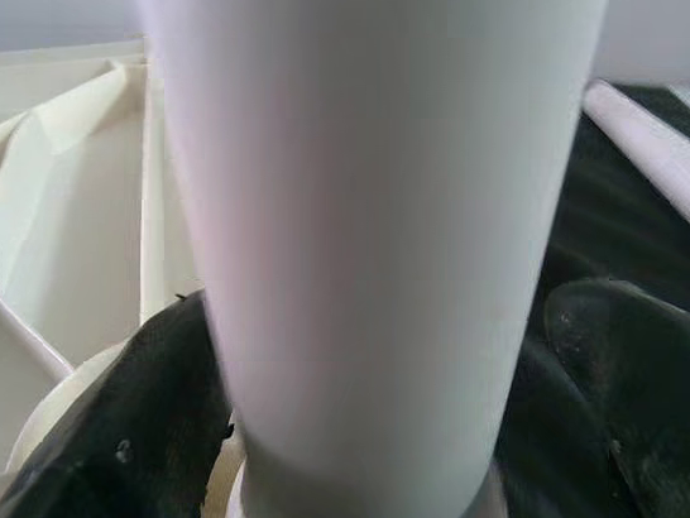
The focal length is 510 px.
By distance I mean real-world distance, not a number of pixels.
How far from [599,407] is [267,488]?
5.2 cm

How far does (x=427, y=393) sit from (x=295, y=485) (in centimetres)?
2.3

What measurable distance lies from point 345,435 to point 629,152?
290 millimetres

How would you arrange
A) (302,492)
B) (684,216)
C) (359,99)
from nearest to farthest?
(359,99), (302,492), (684,216)

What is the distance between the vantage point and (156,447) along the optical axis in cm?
6.3

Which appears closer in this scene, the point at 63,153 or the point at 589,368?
the point at 589,368

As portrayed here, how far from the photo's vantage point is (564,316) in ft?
0.286

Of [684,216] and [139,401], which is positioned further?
[684,216]

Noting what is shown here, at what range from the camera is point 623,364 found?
7.3 cm

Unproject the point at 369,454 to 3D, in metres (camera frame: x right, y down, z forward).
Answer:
(0.003, 0.023, 0.061)

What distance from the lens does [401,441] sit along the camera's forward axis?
0.201 ft

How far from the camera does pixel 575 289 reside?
8.8cm

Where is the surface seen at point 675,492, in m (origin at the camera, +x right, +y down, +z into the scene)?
(0.041, 0.029, 0.062)

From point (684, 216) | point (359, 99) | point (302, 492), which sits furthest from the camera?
point (684, 216)

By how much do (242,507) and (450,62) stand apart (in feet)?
0.230

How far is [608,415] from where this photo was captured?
0.075 m

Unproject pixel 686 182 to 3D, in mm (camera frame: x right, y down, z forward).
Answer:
(162, -36, 232)

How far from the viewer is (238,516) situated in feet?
0.266

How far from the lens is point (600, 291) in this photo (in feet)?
0.274

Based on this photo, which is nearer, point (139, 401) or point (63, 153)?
point (139, 401)

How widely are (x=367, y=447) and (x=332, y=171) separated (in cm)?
3.3

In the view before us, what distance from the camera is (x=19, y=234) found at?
242mm

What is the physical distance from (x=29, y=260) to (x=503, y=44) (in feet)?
0.764
